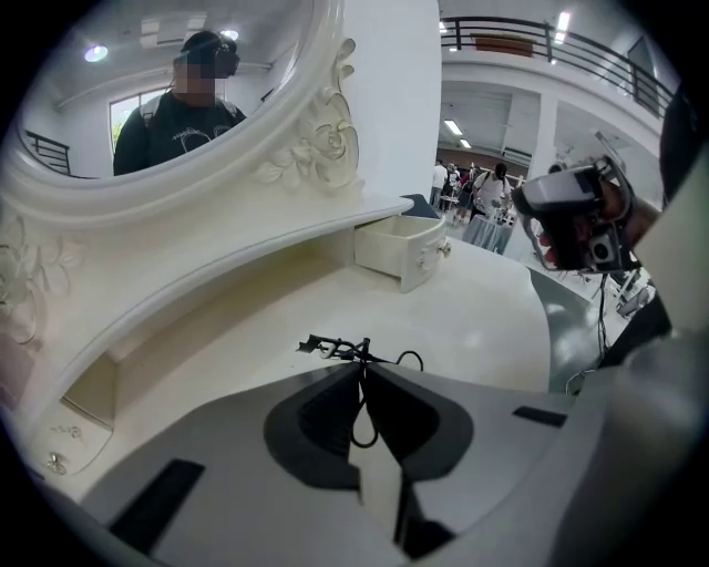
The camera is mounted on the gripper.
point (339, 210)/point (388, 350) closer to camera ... point (388, 350)
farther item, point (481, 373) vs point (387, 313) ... point (387, 313)
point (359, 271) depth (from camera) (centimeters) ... 26
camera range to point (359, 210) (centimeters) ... 22
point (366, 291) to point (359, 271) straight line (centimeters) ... 5
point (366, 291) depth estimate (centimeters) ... 23
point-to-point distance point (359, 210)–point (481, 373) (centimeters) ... 24
